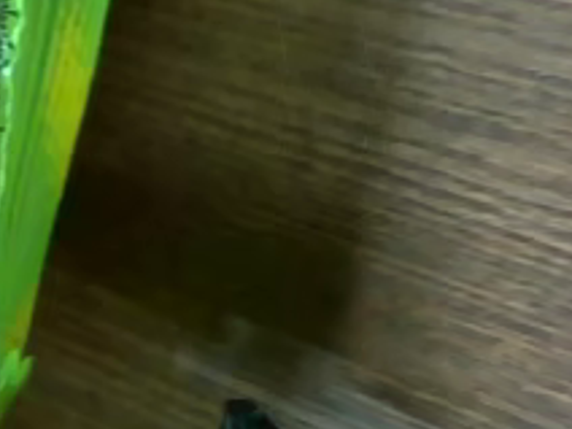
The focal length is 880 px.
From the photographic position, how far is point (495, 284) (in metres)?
0.11

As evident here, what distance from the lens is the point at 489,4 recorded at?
3.97 inches

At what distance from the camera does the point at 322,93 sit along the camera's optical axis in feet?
0.35

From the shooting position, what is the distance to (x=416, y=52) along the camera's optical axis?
4.09 inches

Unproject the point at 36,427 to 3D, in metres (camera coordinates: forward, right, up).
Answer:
(0.130, -0.037, -0.032)

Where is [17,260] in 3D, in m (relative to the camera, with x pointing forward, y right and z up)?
(0.091, -0.028, -0.005)

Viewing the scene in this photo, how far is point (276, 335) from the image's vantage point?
11.6 centimetres

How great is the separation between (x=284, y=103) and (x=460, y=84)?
0.066 ft

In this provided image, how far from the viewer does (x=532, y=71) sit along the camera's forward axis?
0.332 feet

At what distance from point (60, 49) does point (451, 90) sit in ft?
0.15

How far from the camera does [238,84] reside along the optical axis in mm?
110

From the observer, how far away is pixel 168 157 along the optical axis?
4.53 inches

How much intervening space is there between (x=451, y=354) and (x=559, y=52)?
36mm

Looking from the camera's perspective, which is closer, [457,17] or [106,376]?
[457,17]

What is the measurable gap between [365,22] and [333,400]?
0.05 metres

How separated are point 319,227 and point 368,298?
10 millimetres

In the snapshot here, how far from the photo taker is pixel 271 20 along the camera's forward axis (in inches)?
4.24

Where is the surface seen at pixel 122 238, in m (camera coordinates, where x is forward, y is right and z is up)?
(0.119, -0.022, -0.003)
